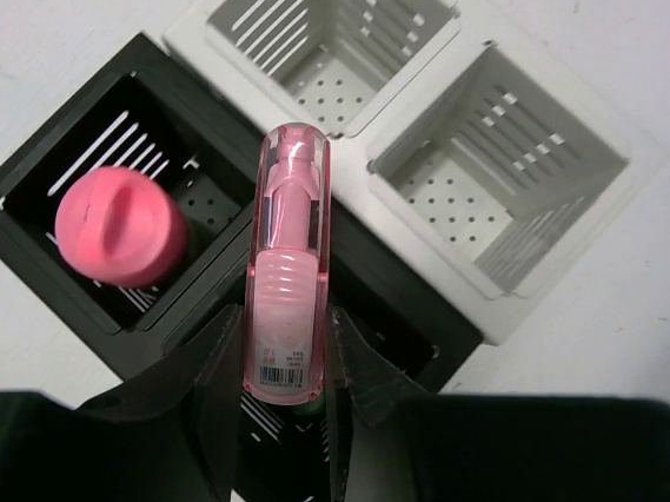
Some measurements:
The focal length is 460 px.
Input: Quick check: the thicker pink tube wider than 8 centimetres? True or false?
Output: False
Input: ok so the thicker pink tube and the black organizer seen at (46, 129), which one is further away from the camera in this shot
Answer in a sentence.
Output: Measured from the camera, the farther of the thicker pink tube and the black organizer seen at (46, 129) is the black organizer.
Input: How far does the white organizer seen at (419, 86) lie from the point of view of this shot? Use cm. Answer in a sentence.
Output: The camera is separated from the white organizer seen at (419, 86) by 18.8 centimetres.
